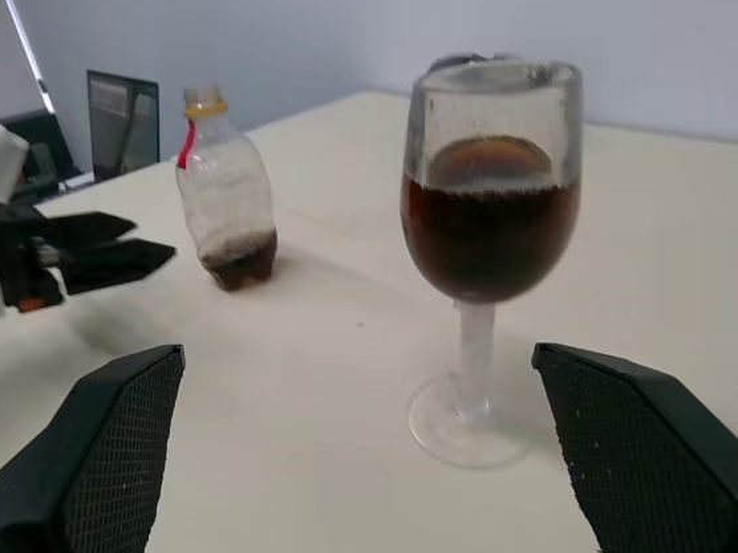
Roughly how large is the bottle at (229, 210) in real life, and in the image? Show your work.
Real size ≈ 15.4 cm
Endpoints: (201, 87), (246, 285)
Size in pixels = √((246 − 201)² + (285 − 87)²) = 203 px
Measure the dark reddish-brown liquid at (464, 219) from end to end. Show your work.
Real size ≈ 6.5 cm
Endpoints: (402, 219), (574, 219)
Size in pixels = 574 − 402 = 172 px
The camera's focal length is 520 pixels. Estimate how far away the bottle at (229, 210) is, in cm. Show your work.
Depth = focal length × real size ÷ size in pixels = 520 × 15.4 ÷ 203 = 39.4 cm
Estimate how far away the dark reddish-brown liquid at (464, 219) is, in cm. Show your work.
Depth = focal length × real size ÷ size in pixels = 520 × 6.5 ÷ 172 = 19.7 cm
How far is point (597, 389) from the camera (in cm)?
8.3
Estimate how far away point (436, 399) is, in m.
0.30
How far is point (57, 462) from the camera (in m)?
0.06
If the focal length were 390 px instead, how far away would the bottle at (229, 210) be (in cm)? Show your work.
Depth = focal length × real size ÷ size in pixels = 390 × 15.4 ÷ 203 = 29.6 cm
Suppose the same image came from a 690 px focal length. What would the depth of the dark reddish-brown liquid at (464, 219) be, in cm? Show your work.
Depth = focal length × real size ÷ size in pixels = 690 × 6.5 ÷ 172 = 26.1 cm
